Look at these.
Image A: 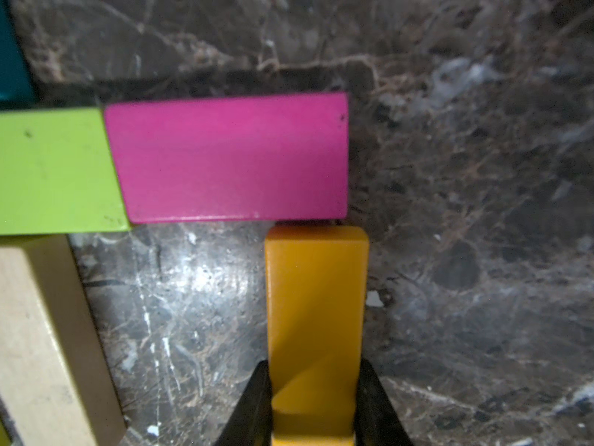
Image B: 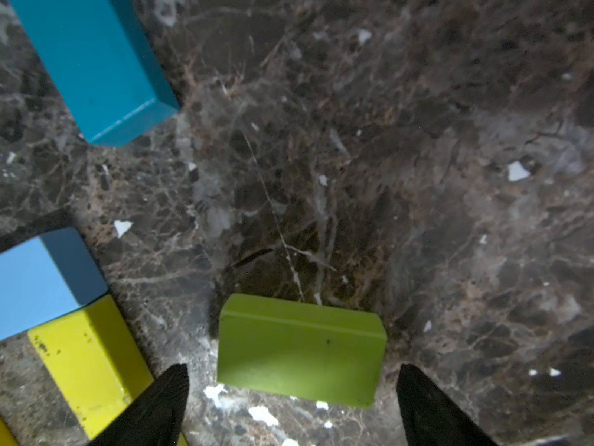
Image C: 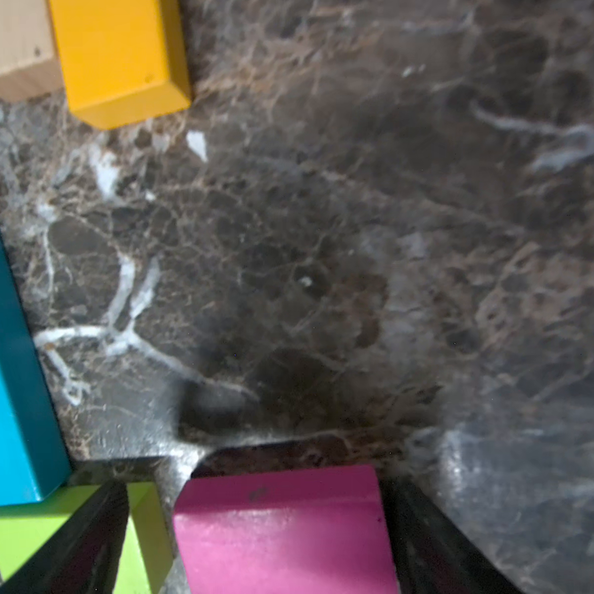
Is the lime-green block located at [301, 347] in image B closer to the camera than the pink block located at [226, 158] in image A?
Nope
